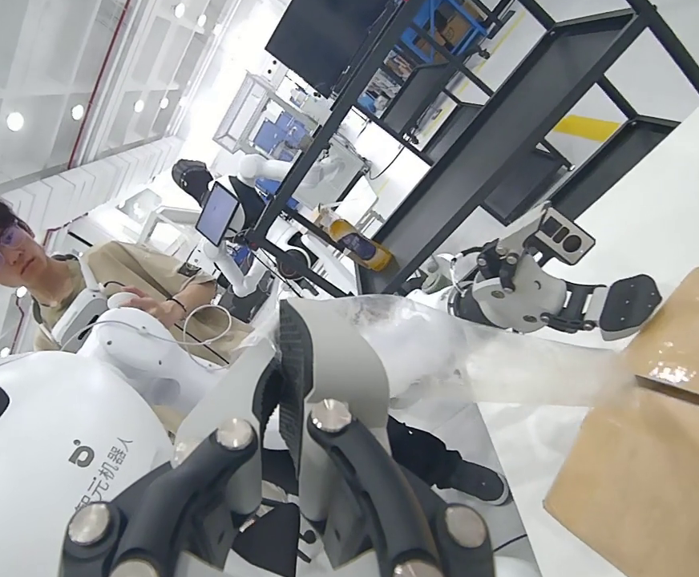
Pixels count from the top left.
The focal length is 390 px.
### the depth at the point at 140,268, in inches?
Looks like 33.8 inches.

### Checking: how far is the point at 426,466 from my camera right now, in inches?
Its depth is about 42.5 inches.

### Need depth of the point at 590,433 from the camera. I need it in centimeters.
Looks like 32.5 centimeters.

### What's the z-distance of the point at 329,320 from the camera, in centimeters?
Estimated at 11.0 centimeters.

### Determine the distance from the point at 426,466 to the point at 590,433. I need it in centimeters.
About 84.9 centimeters apart.

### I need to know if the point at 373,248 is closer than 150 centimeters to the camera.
Yes.

